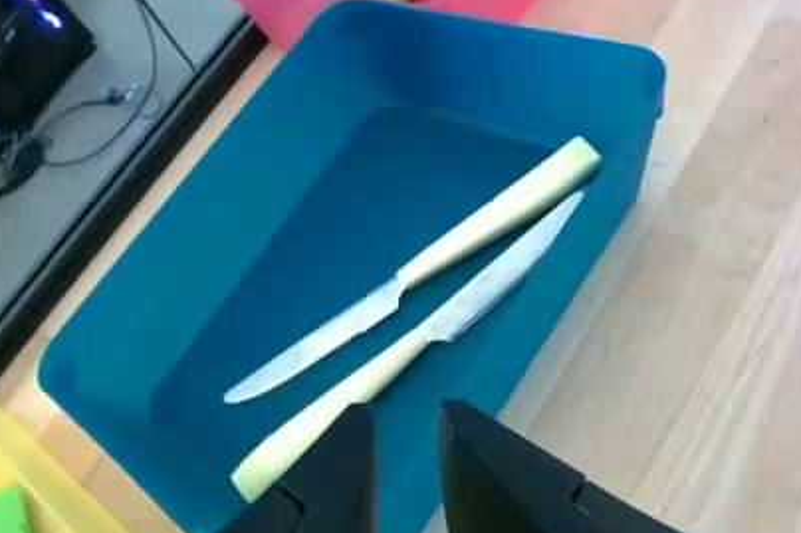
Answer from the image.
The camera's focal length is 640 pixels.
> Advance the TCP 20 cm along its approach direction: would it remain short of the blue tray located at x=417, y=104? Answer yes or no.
Yes
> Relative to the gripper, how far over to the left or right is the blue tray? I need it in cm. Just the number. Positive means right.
+3.3
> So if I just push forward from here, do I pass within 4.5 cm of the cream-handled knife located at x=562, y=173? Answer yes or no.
No
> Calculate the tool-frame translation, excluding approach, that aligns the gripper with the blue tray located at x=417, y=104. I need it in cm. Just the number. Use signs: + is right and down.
+3.3, -4.2
